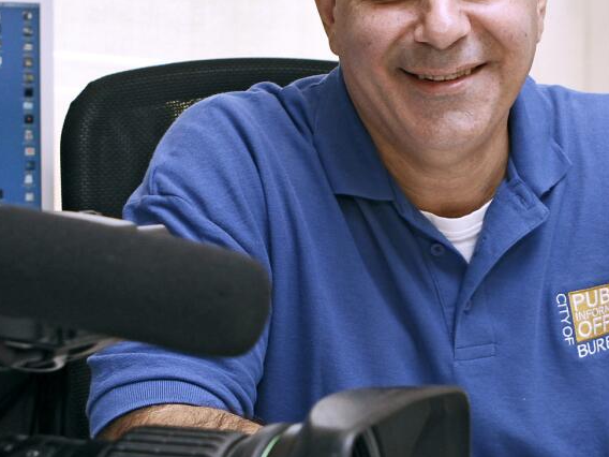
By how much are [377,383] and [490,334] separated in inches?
4.4

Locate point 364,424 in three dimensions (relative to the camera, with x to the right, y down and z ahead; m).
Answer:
(0.02, 0.08, 0.51)

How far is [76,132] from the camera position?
1.41 m

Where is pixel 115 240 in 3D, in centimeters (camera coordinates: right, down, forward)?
(-7, 0, 47)

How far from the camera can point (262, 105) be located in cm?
126

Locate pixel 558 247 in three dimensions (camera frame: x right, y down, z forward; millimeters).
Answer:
(237, 17, 1189)

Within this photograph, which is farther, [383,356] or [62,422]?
[62,422]

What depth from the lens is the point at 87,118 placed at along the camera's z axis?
1.41 meters

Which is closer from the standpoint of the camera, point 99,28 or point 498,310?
point 498,310

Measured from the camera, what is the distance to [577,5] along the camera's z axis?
3031 millimetres

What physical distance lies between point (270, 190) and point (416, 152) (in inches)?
5.4

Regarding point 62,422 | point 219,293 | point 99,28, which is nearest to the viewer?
point 219,293

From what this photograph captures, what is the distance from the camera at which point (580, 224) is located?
1.20 meters

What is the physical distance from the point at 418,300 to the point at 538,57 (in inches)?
77.3

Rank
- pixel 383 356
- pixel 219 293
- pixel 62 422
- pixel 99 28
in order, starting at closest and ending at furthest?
1. pixel 219 293
2. pixel 383 356
3. pixel 62 422
4. pixel 99 28

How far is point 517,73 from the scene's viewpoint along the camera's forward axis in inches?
46.2

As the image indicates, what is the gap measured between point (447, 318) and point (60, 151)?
0.51 meters

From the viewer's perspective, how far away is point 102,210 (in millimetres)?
1409

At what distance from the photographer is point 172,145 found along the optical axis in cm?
121

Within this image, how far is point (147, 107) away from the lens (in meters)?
1.43

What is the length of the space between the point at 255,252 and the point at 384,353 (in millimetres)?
145

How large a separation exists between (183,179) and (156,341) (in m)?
0.70

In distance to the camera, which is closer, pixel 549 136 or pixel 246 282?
pixel 246 282
